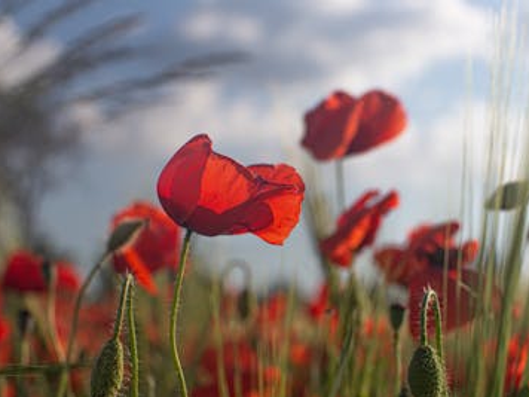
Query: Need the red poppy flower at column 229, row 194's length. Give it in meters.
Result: 0.064 m
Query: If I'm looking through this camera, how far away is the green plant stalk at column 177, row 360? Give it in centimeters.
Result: 55.9 cm
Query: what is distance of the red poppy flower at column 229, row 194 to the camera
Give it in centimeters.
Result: 59.8 cm
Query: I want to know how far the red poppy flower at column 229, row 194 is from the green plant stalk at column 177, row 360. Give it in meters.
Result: 0.083 m
